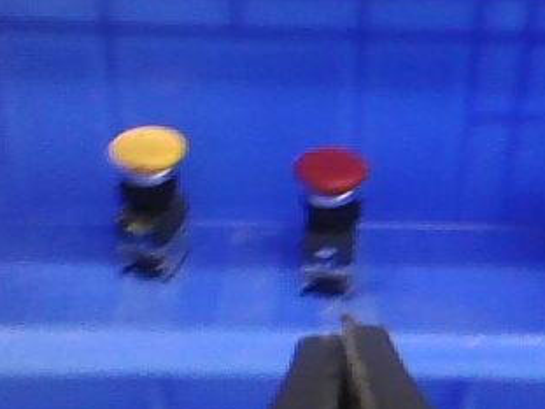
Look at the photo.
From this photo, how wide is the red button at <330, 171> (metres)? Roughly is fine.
0.04 m
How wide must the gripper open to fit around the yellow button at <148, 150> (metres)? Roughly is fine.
0.04 m
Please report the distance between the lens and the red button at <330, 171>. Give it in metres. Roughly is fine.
0.45 m
